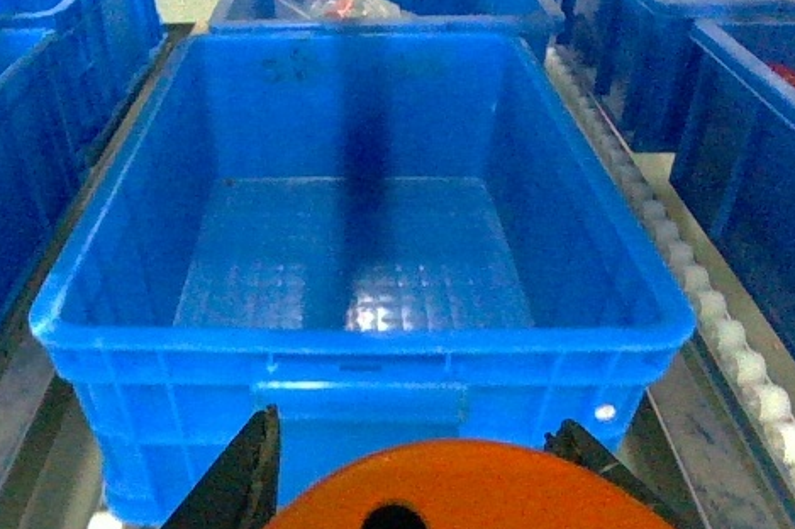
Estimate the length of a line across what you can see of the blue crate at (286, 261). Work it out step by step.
Actual span ≈ 33.5 cm
Opposite edges: (37, 304), (625, 203)
Span in pixels = √((625 − 37)² + (304 − 203)²) = 597 px
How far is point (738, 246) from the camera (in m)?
0.61
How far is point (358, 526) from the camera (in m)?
0.07
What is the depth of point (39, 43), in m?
0.66
